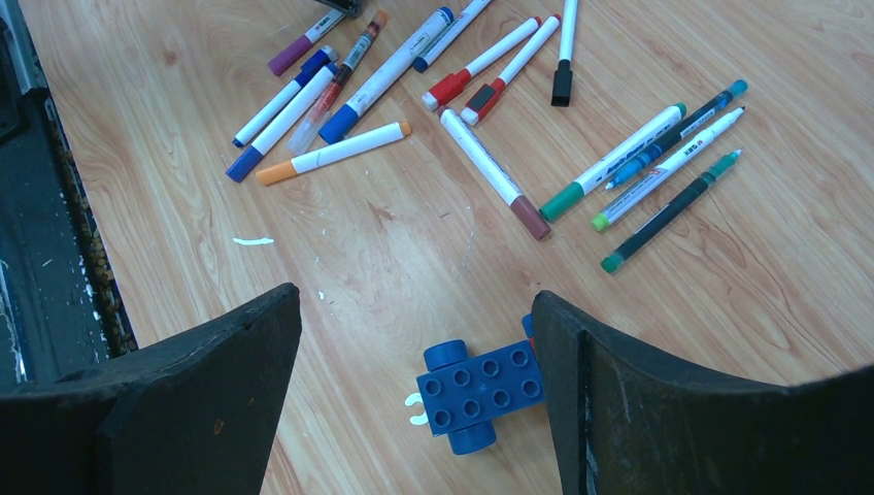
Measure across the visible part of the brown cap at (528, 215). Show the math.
Actual size ≈ 3.1 cm
Edges: (515, 199), (545, 235)
Apparent size = sqrt((545 - 515)^2 + (235 - 199)^2) = 47 px
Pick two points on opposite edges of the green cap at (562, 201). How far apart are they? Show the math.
Actual size ≈ 3.2 cm
Edges: (543, 217), (581, 187)
Apparent size = sqrt((581 - 543)^2 + (217 - 187)^2) = 48 px
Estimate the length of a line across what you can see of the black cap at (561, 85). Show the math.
Actual size ≈ 3.5 cm
Edges: (560, 106), (564, 60)
Apparent size = sqrt((564 - 560)^2 + (106 - 60)^2) = 46 px
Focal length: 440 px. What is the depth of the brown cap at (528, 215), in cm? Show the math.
Depth = focal length * actual size / apparent size = 440 * 3.1 / 47 = 29.0 cm
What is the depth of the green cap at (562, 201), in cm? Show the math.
Depth = focal length * actual size / apparent size = 440 * 3.2 / 48 = 29.3 cm
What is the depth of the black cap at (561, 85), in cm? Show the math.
Depth = focal length * actual size / apparent size = 440 * 3.5 / 46 = 33.5 cm
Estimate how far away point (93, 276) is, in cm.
34.8
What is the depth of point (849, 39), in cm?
30.2
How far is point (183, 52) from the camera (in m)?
0.399
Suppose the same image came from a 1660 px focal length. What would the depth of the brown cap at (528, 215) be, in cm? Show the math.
Depth = focal length * actual size / apparent size = 1660 * 3.1 / 47 = 109.5 cm
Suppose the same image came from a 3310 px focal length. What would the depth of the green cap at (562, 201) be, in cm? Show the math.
Depth = focal length * actual size / apparent size = 3310 * 3.2 / 48 = 220.7 cm
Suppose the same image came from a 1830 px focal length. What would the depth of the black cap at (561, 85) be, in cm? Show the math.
Depth = focal length * actual size / apparent size = 1830 * 3.5 / 46 = 139.2 cm
